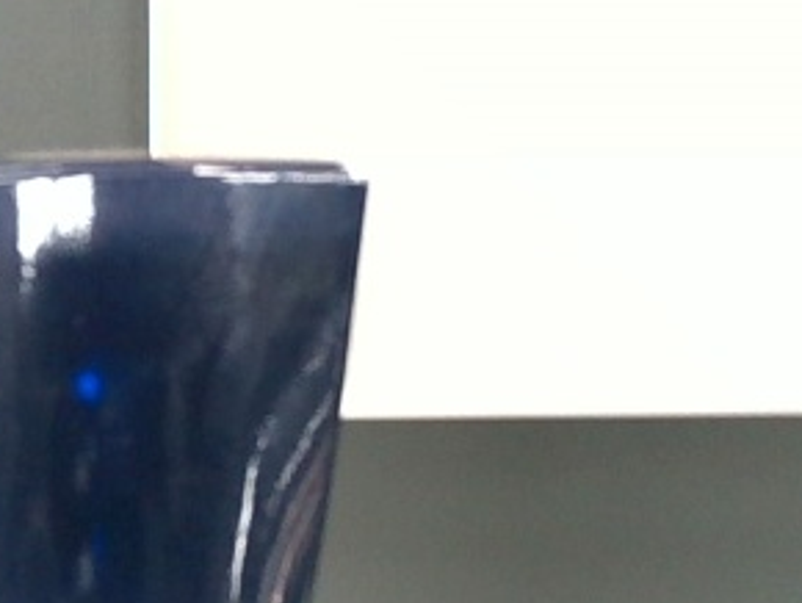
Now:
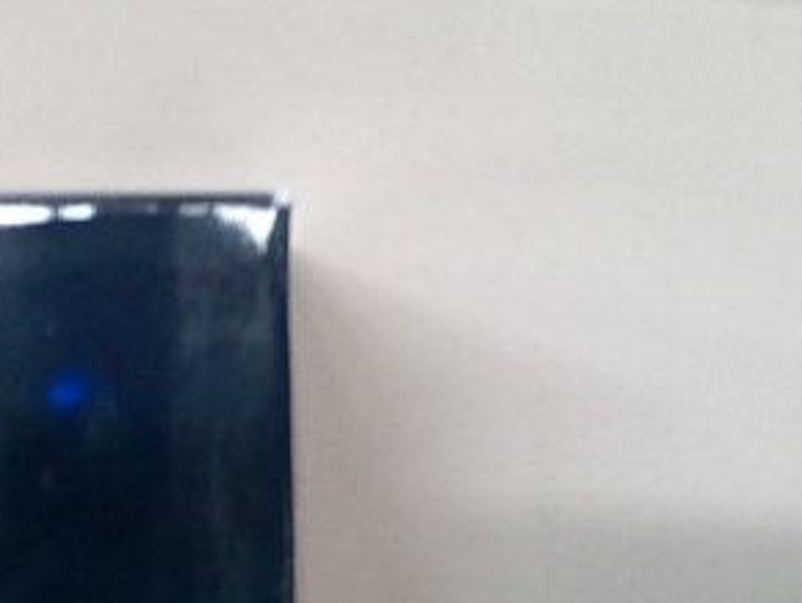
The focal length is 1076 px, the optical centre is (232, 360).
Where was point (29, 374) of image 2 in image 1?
moved
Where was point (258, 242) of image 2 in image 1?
moved
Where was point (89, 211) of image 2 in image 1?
moved
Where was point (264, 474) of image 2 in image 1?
moved
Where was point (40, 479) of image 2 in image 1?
moved
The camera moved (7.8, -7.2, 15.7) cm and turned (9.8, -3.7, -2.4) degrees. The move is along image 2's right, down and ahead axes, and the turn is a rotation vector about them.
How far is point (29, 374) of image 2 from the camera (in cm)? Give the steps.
Match in image 1: it moved, so can't triangulate
Estimated depth ~ 13.8 cm
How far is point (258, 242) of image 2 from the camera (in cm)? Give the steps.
Match in image 1: it moved, so can't triangulate
Estimated depth ~ 13.8 cm
